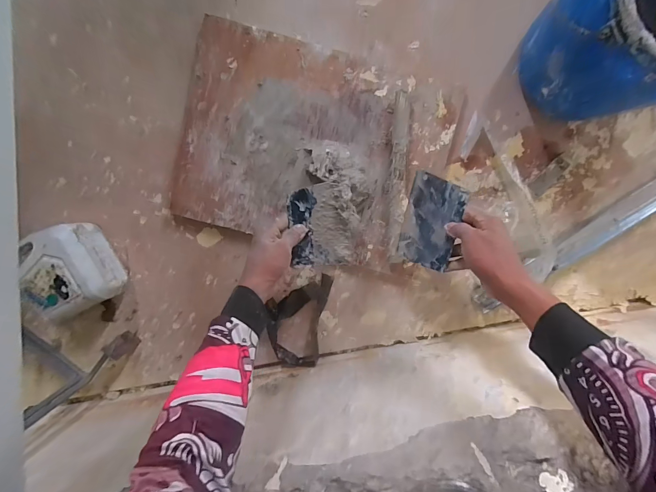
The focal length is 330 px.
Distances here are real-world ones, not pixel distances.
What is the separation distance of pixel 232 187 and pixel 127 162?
0.730 feet

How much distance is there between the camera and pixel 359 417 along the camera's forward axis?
473mm

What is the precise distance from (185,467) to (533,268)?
1.981ft

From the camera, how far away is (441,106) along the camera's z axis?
0.582 metres

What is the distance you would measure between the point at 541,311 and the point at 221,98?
23.73 inches

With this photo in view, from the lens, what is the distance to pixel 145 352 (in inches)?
26.93

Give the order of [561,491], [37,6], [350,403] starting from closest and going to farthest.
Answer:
[561,491] < [350,403] < [37,6]

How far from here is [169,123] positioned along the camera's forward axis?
0.641 meters

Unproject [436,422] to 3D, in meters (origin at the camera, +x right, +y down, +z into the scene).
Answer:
(0.142, 0.231, 0.430)

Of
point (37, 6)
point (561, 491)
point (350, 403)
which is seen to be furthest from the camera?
point (37, 6)

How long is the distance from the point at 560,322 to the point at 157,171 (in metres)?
0.687

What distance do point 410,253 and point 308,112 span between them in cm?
31.3

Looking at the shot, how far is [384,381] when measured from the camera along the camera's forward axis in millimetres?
548

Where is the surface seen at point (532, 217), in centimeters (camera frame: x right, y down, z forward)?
(35.5, -5.0, 57.1)

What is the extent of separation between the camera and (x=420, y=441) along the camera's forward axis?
417 millimetres

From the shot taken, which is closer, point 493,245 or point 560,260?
point 493,245

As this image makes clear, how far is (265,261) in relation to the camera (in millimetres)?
463

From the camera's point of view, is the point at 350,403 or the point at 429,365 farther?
the point at 429,365

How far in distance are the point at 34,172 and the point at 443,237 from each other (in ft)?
2.471

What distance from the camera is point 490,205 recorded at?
24.01 inches

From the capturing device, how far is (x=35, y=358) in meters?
0.688

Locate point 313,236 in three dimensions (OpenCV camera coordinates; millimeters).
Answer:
(-23, -15, 532)

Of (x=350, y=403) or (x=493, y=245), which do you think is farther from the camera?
(x=350, y=403)
